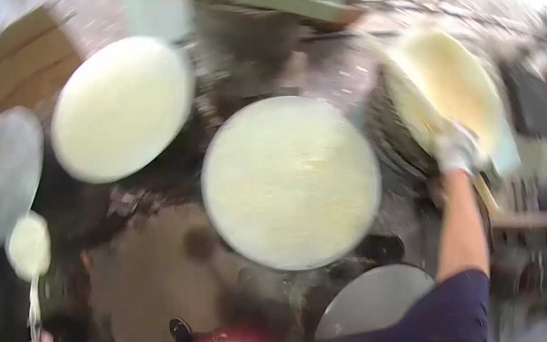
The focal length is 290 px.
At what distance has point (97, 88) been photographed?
0.542 metres

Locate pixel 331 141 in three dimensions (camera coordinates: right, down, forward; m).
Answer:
(0.133, -0.069, 0.642)

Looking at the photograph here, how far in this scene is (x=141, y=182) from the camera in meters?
0.963

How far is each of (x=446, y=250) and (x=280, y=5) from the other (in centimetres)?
60.5

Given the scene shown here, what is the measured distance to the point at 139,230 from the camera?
1193 mm

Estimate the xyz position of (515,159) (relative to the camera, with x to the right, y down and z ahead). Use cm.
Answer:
(116.1, -10.9, 100.3)

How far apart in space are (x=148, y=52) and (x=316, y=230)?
22.14 inches

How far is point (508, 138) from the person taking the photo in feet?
2.810

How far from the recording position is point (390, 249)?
2.715 feet

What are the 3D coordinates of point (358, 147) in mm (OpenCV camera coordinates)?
(198, -58, 649)

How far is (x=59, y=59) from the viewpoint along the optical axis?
1.273 m

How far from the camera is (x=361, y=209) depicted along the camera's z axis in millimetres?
607

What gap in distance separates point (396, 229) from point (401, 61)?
3.271ft

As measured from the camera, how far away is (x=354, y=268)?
0.688m

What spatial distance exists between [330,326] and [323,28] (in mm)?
1568

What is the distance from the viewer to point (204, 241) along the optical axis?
1.227 m
